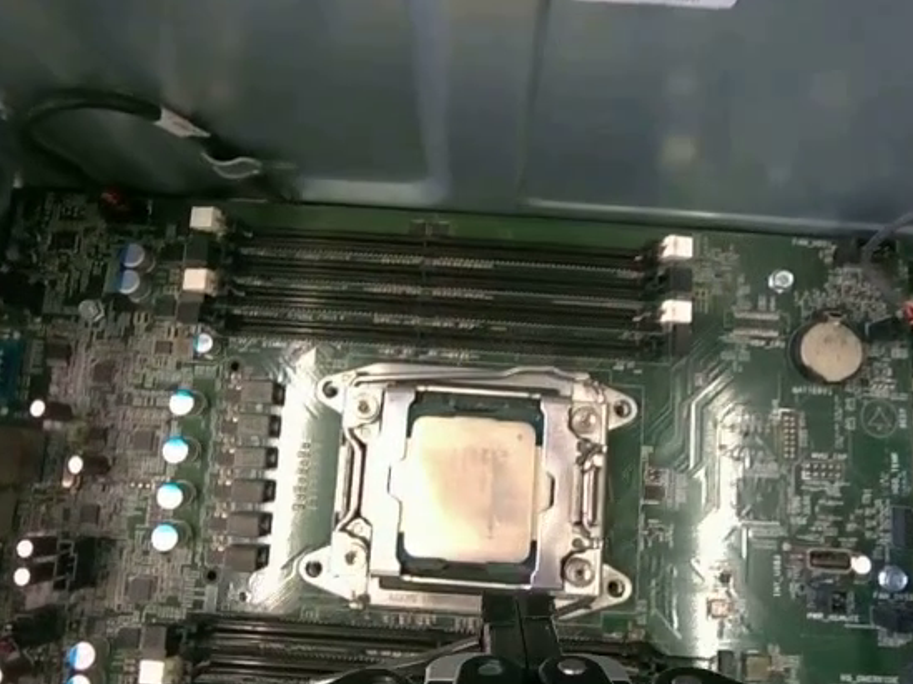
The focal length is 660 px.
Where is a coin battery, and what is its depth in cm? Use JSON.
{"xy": [824, 351], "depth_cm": 21.0}
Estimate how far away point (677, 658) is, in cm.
20.1
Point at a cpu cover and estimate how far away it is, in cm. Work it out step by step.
Pixel: (375, 485)
Opposite edges: (462, 611), (469, 368)
Apparent size = sqrt((469 - 462)**2 + (611 - 368)**2) = 243 px
Real size ~ 7.5 cm
Distance from the camera = focal length * real size / apparent size = 660 * 7.5 / 243 = 20.4 cm
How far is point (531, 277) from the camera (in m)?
0.217
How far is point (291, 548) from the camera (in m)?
0.205
